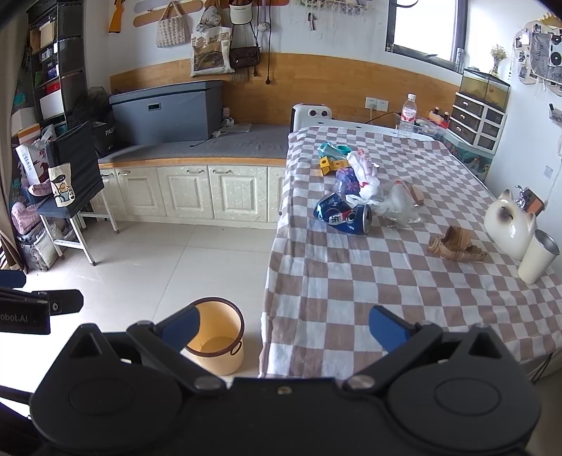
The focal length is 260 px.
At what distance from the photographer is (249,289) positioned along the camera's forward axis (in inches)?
50.99

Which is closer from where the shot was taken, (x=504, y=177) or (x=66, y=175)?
(x=66, y=175)

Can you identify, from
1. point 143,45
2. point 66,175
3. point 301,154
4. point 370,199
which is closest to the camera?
point 370,199

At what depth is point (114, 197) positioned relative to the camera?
61.08 inches

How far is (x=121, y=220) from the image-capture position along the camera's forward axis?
1.69 metres

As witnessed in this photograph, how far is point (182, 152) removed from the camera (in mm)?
1349

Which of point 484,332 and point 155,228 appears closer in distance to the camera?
point 484,332

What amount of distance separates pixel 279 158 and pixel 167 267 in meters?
0.87

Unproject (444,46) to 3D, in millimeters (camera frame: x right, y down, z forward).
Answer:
(1198, -1497, 1280)

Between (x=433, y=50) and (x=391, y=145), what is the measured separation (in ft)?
4.35

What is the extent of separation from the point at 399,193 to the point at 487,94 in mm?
1237

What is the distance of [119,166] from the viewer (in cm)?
137.5

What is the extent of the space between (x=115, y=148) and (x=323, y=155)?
5.045 feet

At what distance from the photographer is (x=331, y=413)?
0.05 m

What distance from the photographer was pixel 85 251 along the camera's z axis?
1.26 meters

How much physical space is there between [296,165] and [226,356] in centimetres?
65.0

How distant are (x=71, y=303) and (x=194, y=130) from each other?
4.655 ft

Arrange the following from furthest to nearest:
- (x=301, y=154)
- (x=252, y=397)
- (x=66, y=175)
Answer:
(x=66, y=175)
(x=301, y=154)
(x=252, y=397)

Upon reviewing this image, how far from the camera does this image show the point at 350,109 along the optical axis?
5.356 ft

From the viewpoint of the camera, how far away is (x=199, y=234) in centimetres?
161.4

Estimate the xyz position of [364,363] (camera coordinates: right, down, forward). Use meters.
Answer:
(0.093, 0.145, 0.283)

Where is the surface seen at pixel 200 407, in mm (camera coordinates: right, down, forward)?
(-19, 36, 47)
